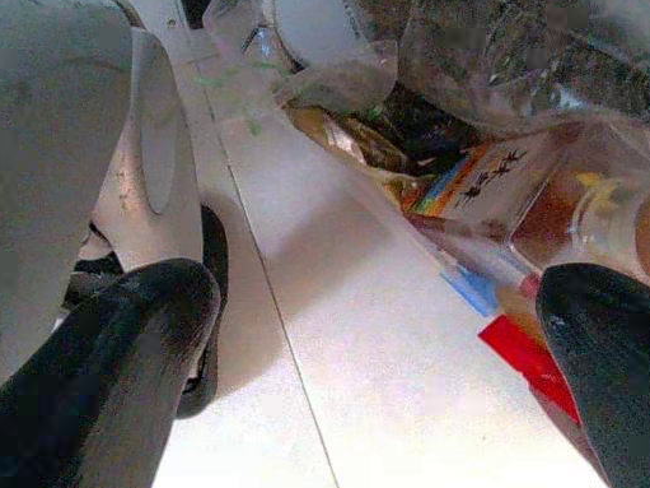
### Hey, which is nearer the camera, pixel 305,222 or pixel 122,314?
Pixel 122,314

### 1000 millimeters: is pixel 214,148 farther than that from the camera? Reply YES or NO.
NO

### Looking at this photo, would you say pixel 611,330 is nearer to the camera than pixel 322,249? Reply YES or NO.
YES

### how far apart pixel 322,249 and pixel 305,222
Use millimeters.
33 millimeters

### If I drew a straight line from pixel 272,354 to pixel 214,148, how long would it be in millimeters?
221 millimeters

### Estimate the true distance between pixel 122,314 and pixel 556,480. Use millimeters.
603 millimeters

